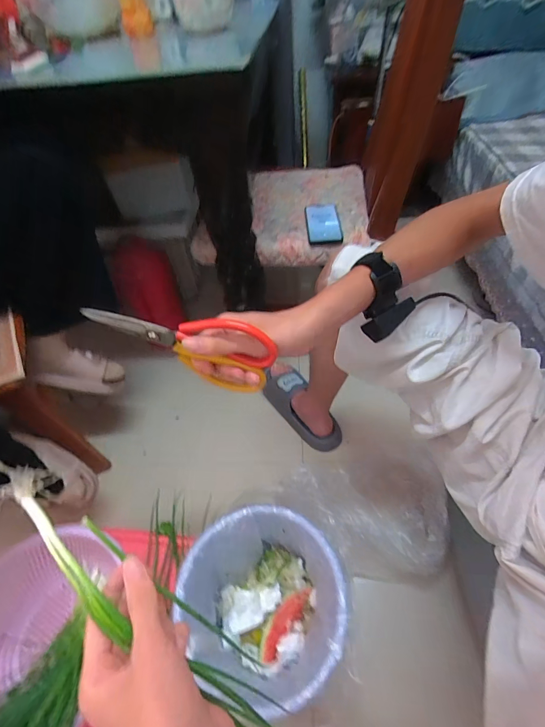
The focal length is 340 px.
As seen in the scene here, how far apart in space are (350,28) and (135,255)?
1.133m

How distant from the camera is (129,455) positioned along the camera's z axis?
966mm

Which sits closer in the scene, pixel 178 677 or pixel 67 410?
pixel 178 677

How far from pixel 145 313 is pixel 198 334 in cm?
98.3

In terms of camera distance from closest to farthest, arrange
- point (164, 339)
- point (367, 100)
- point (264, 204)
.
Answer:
point (164, 339) → point (264, 204) → point (367, 100)

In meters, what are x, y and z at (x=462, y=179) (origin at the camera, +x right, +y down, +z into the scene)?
(0.700, -0.677, 1.254)

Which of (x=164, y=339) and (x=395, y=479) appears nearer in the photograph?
(x=164, y=339)

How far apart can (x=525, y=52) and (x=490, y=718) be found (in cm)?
201.4

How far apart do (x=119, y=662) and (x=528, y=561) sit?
1.449 ft

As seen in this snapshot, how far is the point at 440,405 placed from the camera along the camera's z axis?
0.479 metres

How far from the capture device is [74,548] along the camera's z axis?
2.039 feet

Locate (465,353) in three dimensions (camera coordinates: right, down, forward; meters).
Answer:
(0.257, -0.013, 0.452)

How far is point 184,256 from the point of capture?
1269 mm

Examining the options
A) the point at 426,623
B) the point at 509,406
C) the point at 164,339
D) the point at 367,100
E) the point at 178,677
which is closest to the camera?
the point at 178,677

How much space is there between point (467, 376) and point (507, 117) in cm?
127.7

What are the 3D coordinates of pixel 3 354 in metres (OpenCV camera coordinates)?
(-0.487, -0.017, 0.616)

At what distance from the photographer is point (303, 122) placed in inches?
60.76

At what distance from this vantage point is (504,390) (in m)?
0.444

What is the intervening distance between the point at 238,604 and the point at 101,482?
524 millimetres

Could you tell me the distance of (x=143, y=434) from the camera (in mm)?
1015

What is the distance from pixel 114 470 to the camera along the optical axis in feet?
3.057

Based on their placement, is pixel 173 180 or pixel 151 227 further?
pixel 151 227

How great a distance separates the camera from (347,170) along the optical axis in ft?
3.190
